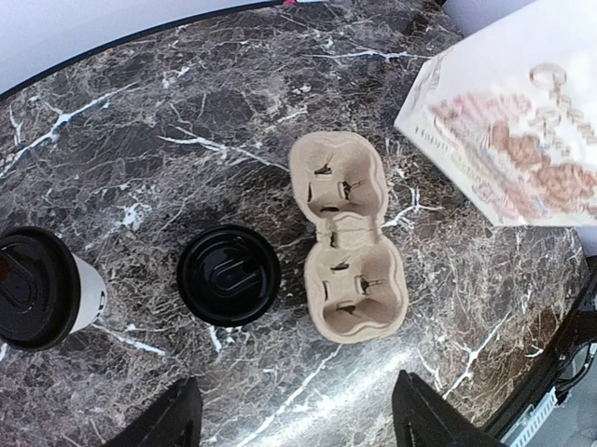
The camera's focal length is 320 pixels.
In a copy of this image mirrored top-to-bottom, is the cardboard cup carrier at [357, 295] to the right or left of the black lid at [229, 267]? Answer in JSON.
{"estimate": "right"}
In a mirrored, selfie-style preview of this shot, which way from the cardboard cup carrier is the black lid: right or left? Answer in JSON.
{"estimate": "right"}
